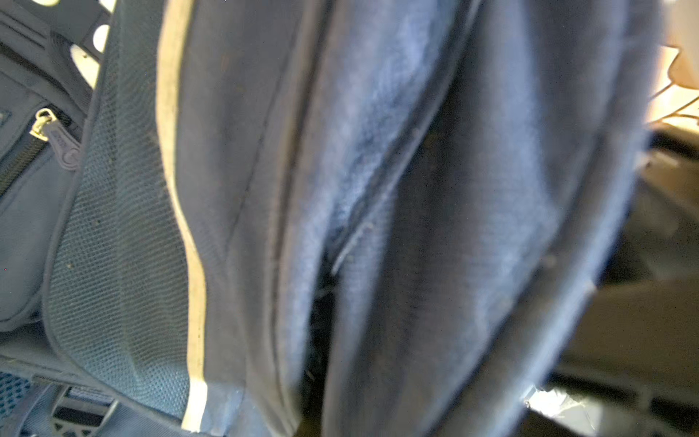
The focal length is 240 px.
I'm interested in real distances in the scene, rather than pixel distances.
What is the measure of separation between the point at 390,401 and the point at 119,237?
115 millimetres

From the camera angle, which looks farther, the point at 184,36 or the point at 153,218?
the point at 153,218

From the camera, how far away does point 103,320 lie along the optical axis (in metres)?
0.11

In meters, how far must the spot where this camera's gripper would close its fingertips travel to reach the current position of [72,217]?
0.13

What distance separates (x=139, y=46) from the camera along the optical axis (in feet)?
0.25

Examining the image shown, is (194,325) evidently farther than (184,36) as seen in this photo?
Yes

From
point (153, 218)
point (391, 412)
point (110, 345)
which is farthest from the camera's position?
point (110, 345)

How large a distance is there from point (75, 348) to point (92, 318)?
1.7 cm

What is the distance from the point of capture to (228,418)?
4.48 inches

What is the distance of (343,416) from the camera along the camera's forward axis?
0.06 meters

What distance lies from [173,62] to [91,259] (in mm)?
93

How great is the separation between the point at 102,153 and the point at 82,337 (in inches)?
3.21

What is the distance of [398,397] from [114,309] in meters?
0.13

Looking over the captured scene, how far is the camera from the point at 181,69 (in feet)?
0.21

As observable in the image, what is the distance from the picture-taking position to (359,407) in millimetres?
63

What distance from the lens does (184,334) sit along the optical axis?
0.332 ft

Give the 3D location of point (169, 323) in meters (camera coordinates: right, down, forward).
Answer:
(-0.075, 0.041, 0.101)

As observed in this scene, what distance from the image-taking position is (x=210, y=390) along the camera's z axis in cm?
10.8

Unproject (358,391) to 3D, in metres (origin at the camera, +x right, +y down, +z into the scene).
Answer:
(0.003, 0.042, 0.064)

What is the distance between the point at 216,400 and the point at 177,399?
0.83 inches

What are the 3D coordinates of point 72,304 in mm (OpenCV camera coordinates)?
(-123, 36, 108)

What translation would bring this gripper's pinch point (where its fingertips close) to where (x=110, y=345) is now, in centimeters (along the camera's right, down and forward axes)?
(-10.9, 0.4, 1.8)

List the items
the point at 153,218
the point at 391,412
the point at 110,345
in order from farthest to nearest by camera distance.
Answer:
the point at 110,345, the point at 153,218, the point at 391,412

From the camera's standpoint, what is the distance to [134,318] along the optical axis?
0.11 metres

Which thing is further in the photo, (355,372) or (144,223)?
(144,223)
